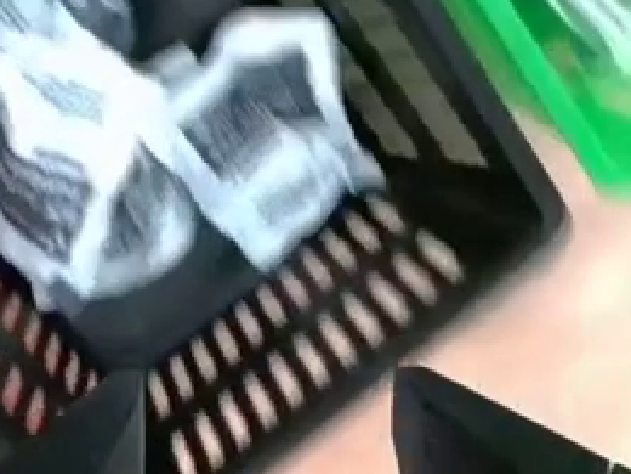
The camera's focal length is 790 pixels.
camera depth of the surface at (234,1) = 178 millimeters
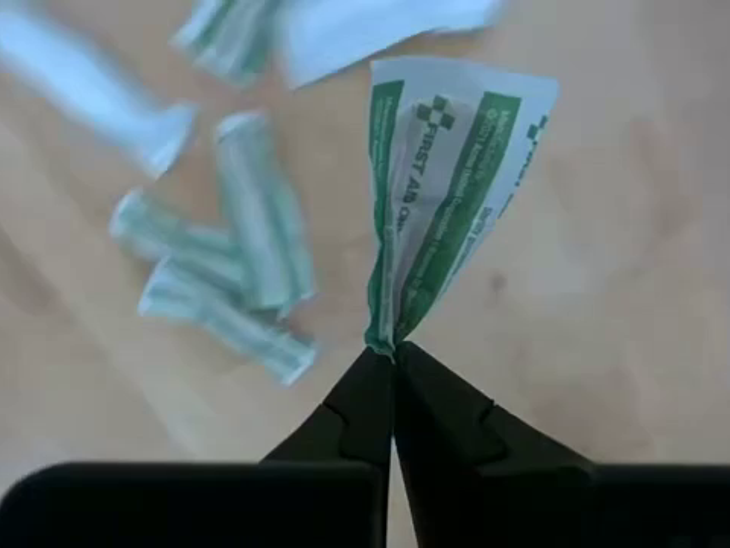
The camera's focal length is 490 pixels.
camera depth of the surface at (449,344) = 238 millimeters
